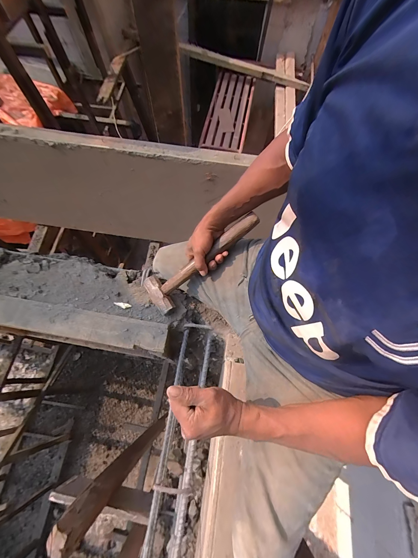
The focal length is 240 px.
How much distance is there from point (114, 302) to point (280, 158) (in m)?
0.491

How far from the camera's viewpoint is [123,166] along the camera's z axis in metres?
0.851

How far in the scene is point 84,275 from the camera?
642 millimetres

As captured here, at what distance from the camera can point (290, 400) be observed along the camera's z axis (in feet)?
1.422

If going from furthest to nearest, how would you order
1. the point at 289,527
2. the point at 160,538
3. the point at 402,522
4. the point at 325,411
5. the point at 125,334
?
1. the point at 402,522
2. the point at 160,538
3. the point at 125,334
4. the point at 289,527
5. the point at 325,411

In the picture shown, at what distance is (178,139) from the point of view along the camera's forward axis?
93.8 centimetres

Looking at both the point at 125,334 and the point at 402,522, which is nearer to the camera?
the point at 125,334

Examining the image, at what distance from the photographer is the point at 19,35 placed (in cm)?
173.9

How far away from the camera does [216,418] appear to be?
33.8 cm

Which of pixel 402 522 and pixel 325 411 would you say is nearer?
pixel 325 411

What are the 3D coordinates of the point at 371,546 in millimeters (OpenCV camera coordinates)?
(869, 1424, 1305)

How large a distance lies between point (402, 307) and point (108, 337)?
0.550 meters

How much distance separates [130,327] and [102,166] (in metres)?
0.600

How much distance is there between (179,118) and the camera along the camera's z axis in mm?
840

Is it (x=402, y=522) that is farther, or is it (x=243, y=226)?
(x=402, y=522)

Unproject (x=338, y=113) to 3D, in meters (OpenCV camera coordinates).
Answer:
(0.112, -0.142, 0.211)

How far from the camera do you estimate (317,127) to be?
238 mm

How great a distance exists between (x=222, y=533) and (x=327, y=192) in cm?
57.9

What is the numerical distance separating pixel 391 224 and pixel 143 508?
3.399ft

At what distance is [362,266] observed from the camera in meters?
0.208

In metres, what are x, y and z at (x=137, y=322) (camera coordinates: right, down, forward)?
(-0.170, 0.103, 0.582)

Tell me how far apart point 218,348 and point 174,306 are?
0.177 metres

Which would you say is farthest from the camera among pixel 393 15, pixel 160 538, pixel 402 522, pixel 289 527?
pixel 402 522
